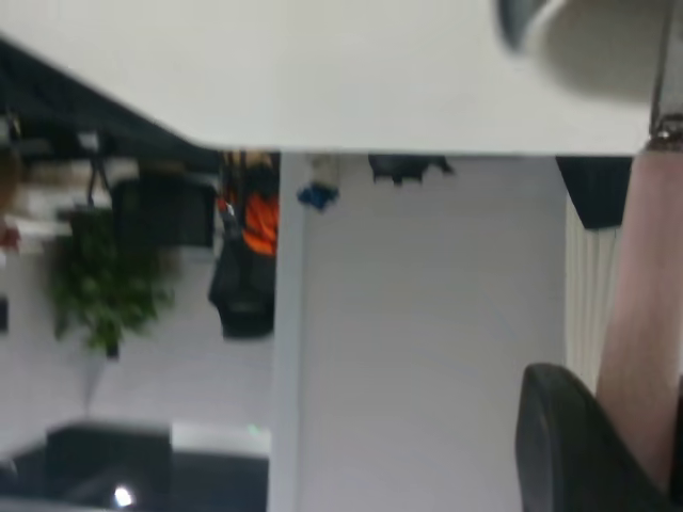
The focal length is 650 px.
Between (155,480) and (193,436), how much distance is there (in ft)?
1.368

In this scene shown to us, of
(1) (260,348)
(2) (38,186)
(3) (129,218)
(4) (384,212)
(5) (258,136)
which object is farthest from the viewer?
(1) (260,348)

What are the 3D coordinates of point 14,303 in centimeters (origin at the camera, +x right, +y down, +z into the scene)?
(-210.0, 25.1, 415.1)

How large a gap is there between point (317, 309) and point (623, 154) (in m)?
0.996

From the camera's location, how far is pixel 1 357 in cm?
409.3

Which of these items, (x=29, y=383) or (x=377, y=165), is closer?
(x=377, y=165)

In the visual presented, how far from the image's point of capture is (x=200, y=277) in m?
4.437

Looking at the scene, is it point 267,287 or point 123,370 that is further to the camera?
point 123,370

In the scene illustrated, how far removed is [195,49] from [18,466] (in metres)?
4.682

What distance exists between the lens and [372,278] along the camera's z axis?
148.4cm

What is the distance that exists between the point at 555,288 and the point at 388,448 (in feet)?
1.666

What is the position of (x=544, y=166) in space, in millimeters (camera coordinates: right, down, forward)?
(415, -205, 1388)

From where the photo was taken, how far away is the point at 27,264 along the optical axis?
4.222 metres

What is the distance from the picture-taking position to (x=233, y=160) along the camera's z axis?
3.022 m

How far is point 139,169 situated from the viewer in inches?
121.10

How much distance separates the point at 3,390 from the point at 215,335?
132.9 centimetres

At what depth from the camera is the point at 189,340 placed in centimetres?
442.8

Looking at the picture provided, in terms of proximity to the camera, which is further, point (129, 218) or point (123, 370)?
point (123, 370)

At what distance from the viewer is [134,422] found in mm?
4527

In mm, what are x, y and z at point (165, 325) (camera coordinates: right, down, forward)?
(-1251, 428, 4495)

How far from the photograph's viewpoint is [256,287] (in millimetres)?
3207

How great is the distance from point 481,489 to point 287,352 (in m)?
0.526

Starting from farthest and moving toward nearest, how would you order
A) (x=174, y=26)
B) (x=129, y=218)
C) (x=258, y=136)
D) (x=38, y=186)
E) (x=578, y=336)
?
(x=38, y=186) → (x=129, y=218) → (x=578, y=336) → (x=258, y=136) → (x=174, y=26)
